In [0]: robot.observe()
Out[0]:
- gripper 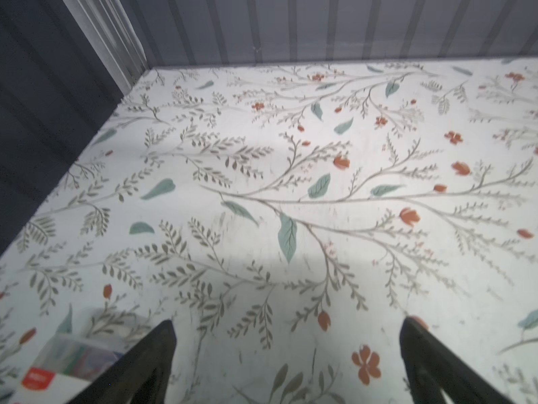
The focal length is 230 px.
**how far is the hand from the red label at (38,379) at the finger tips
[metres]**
0.132

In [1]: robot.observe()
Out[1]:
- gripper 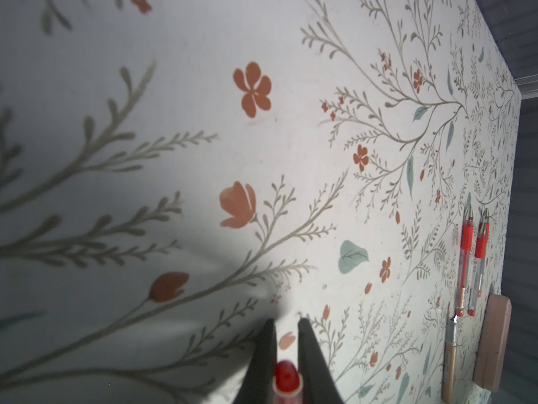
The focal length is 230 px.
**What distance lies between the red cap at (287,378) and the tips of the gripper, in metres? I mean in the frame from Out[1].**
0.020

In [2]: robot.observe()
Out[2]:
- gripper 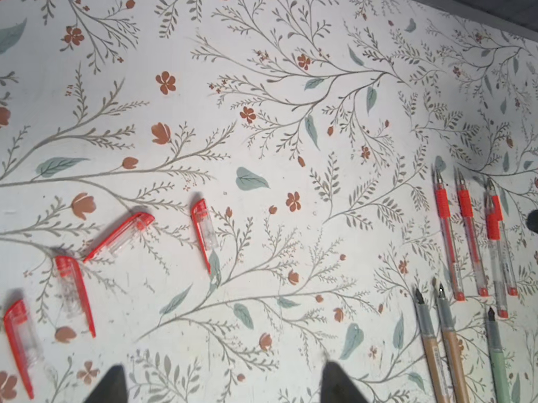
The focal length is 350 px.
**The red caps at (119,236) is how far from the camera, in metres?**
0.232

